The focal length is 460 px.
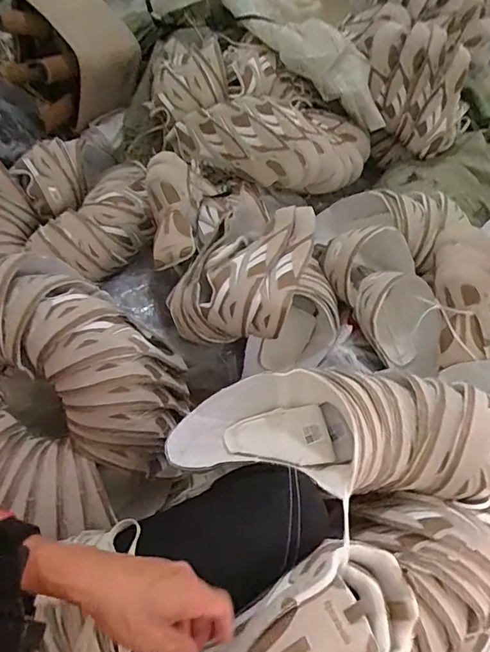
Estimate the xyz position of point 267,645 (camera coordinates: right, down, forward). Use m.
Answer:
(0.019, 0.277, 0.394)

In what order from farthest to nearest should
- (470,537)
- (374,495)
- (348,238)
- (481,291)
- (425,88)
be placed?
(425,88), (348,238), (481,291), (374,495), (470,537)

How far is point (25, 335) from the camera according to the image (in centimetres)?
66.3

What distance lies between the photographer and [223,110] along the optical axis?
3.290 feet

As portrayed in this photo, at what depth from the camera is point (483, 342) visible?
2.791ft

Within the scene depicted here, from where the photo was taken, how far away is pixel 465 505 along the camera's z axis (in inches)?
21.71

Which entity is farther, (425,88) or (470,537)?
(425,88)

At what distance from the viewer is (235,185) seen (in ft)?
3.33

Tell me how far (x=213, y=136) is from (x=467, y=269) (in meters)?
0.59

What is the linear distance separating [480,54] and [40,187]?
1273mm

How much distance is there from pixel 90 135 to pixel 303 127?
1.890ft

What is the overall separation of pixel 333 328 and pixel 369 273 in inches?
6.41

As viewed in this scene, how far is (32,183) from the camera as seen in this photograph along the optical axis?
0.98 m

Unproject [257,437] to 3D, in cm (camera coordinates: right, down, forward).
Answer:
(1.6, 14.7, 59.9)

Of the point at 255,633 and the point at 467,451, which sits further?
the point at 467,451

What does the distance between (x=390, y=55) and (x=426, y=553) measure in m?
1.11

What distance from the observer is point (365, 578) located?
0.43 m

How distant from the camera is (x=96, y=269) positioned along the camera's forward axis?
0.94m

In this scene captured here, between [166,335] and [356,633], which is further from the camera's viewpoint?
[166,335]

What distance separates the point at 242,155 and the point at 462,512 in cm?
77.3

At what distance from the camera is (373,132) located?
4.133 feet

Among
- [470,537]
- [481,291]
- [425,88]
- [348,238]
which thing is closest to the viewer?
[470,537]

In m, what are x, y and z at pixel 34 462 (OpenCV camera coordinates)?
(-0.301, 0.195, 0.650)
